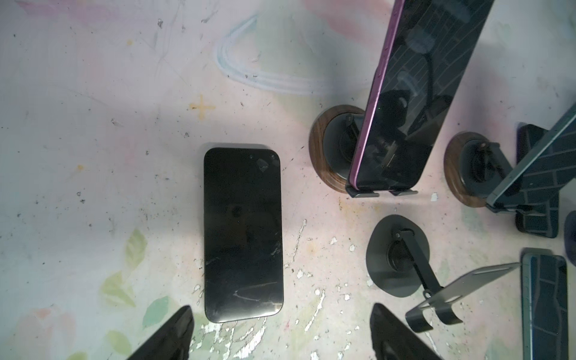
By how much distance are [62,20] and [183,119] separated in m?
0.128

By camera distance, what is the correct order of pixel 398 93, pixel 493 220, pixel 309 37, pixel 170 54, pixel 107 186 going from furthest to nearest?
pixel 493 220 → pixel 309 37 → pixel 170 54 → pixel 107 186 → pixel 398 93

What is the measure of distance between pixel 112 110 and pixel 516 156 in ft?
1.664

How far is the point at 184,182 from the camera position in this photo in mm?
191

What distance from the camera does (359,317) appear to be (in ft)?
0.710

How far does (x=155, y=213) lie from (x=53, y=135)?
0.102 meters

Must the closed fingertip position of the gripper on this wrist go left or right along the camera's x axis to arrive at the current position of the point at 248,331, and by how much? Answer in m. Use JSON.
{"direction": "left", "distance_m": 0.029}

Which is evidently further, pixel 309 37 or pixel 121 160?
pixel 309 37

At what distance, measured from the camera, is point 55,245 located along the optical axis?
0.164m

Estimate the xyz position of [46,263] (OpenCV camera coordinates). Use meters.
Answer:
(-0.188, 0.049, 0.161)

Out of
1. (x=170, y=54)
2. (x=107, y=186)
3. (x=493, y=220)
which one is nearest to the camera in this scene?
(x=107, y=186)

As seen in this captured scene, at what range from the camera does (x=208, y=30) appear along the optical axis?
0.208 meters

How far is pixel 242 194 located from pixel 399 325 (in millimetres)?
151

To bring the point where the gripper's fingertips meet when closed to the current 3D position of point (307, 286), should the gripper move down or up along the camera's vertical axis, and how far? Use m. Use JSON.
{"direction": "down", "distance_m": 0.036}

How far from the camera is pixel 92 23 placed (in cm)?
18.5

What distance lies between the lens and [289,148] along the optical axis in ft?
0.710

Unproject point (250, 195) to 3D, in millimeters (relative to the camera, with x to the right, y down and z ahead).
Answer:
(-29, -1, 196)

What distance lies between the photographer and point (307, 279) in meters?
0.208

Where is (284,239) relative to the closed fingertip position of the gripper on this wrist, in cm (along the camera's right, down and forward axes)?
(0.5, -0.9, 11.3)

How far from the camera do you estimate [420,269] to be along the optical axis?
0.650 feet

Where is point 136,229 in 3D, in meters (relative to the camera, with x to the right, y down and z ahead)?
(-0.126, 0.027, 0.178)

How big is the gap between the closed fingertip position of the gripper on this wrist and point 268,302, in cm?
10.6

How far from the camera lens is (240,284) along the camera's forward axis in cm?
18.6

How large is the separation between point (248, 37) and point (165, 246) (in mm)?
216

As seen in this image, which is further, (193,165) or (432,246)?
(432,246)
